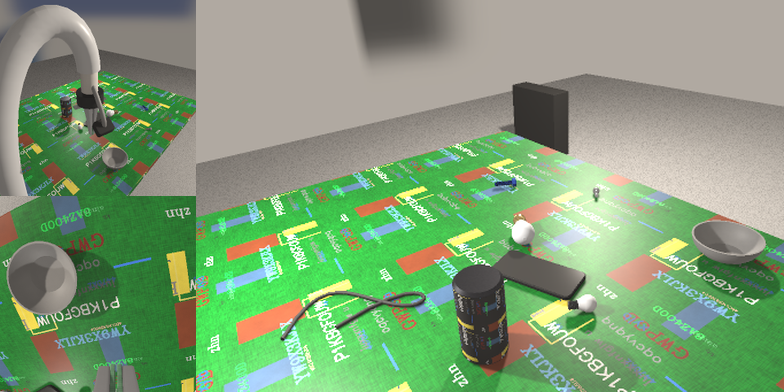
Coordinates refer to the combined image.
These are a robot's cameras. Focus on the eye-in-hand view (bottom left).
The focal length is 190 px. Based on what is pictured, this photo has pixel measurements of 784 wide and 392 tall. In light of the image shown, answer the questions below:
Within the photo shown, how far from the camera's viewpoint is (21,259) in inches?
10.93

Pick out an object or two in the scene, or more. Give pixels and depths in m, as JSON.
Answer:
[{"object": "bowl", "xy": [42, 277], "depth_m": 0.300}]

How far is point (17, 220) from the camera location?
0.275 meters

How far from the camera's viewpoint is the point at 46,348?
353 mm

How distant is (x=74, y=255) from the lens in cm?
28.8

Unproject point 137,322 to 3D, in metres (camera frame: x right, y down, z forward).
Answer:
(0.067, 0.048, 0.316)

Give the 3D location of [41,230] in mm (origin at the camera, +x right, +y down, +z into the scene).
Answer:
(-88, -100, 278)

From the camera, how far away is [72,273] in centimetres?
27.8

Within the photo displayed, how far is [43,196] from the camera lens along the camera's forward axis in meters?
0.260

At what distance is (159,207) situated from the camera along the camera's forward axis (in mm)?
250

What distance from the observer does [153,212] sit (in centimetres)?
25.4
